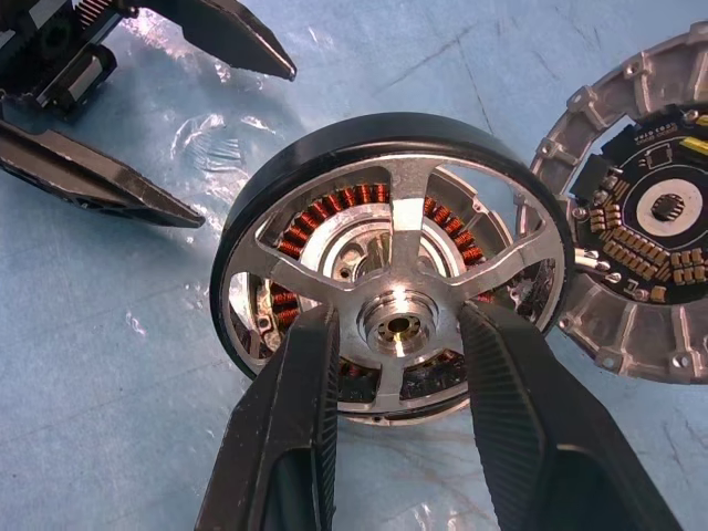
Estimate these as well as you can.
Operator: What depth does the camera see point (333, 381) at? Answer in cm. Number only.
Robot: 7.4
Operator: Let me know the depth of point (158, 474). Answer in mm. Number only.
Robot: 151
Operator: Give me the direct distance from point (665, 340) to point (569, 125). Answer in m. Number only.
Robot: 0.074
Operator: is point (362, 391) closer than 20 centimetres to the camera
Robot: yes
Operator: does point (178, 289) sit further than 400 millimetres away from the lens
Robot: no
